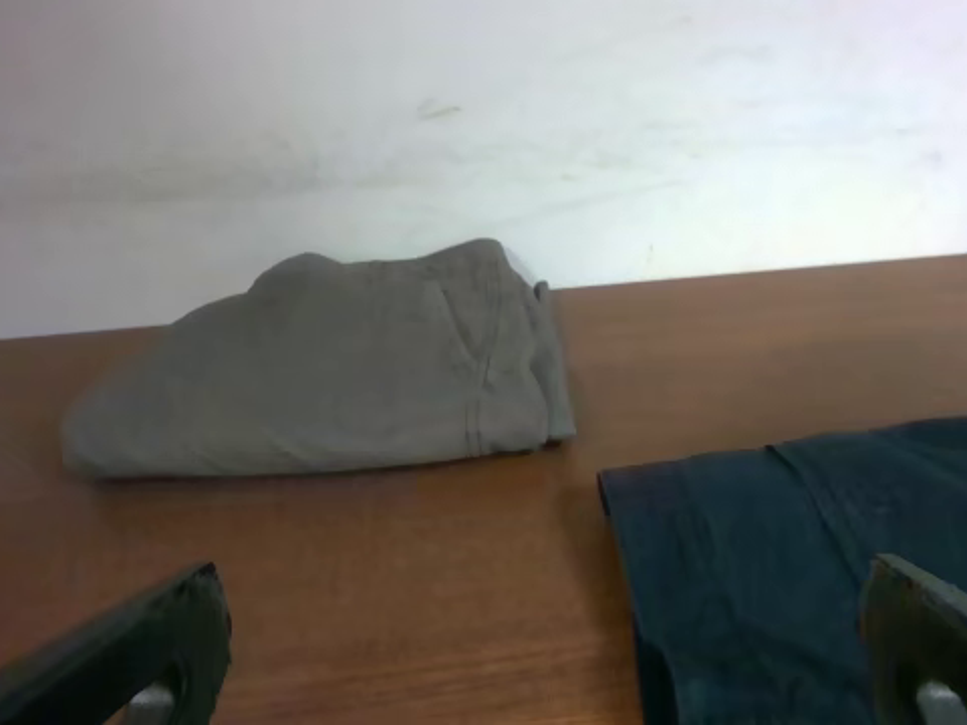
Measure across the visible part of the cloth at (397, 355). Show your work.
Actual span ≈ 31.3 cm
Edges: (106, 379), (558, 343)
Span in pixels = √((558 - 106)² + (379 - 343)²) = 453 px
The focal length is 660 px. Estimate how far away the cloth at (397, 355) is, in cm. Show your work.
Depth = focal length × actual span / span in pixels = 660 × 31.3 / 453 = 45.6 cm
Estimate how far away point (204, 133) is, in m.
0.55
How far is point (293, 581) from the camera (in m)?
0.33
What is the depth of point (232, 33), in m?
0.52
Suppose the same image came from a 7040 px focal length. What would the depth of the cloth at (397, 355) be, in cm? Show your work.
Depth = focal length × actual span / span in pixels = 7040 × 31.3 / 453 = 486.4 cm
